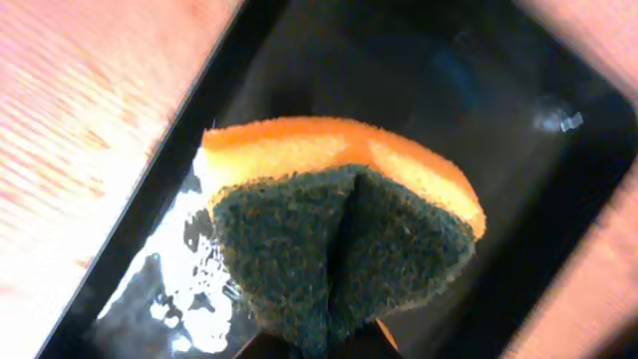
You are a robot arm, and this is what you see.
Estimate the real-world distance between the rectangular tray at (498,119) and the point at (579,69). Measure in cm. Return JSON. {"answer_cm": 4.2}
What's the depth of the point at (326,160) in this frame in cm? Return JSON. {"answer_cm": 6.7}
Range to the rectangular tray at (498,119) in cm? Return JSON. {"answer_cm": 18.0}
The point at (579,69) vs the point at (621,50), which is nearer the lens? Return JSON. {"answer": "point at (579,69)"}
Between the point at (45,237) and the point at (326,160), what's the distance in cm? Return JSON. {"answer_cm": 17.1}
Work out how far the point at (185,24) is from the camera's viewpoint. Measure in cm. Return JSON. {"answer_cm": 15.3}
